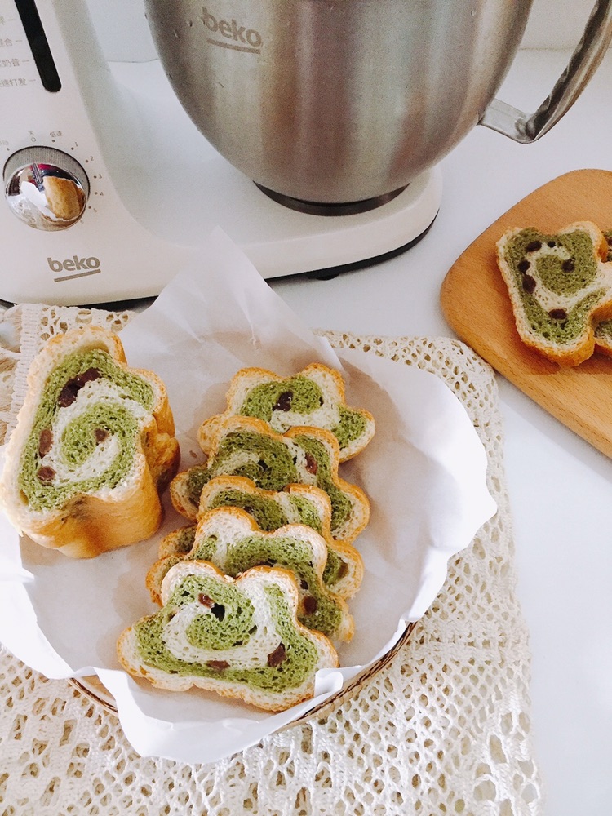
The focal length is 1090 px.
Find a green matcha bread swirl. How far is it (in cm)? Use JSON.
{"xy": [228, 637], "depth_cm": 54.8}
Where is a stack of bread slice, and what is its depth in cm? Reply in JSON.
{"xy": [259, 545], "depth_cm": 56.2}
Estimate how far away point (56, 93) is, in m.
0.572
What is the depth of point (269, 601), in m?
0.546
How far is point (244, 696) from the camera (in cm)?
53.6
